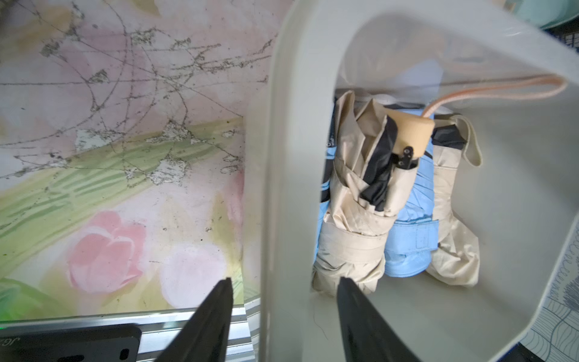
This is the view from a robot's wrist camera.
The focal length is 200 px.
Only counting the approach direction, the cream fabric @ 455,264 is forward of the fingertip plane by 10.0 centimeters.
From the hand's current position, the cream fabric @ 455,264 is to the right.
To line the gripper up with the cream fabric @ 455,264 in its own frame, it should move 19.3 centimeters to the right and 10.0 centimeters down.
